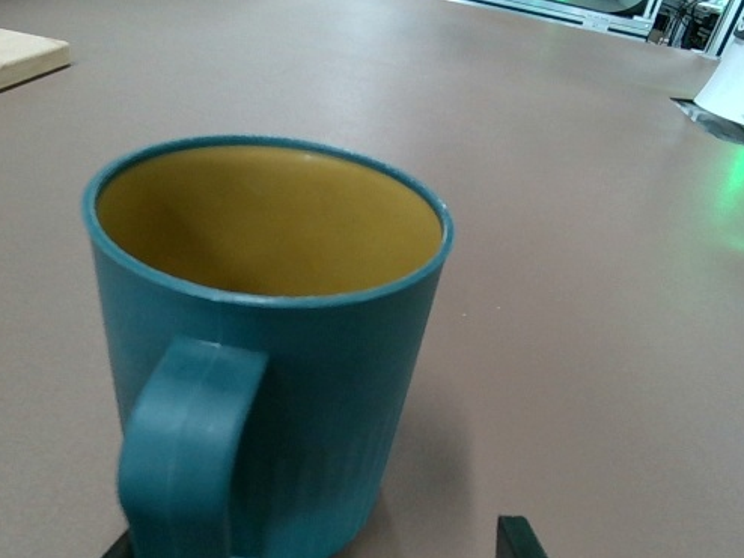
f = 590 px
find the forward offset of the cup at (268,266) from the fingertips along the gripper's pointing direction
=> The cup at (268,266): 0.7 inches.
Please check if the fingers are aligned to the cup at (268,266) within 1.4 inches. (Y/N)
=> N.
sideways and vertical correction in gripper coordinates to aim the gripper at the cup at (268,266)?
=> It's 0.8 inches to the left and 2.9 inches up.
